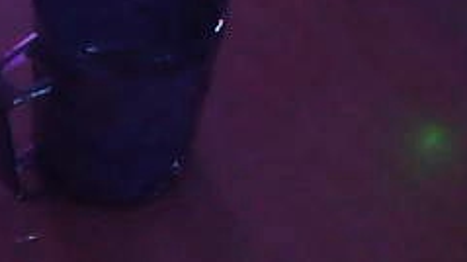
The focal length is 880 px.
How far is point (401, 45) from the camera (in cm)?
51.1
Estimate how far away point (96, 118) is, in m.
0.35
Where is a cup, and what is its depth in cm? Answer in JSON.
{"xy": [129, 8], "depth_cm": 38.0}
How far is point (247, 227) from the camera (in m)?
0.41
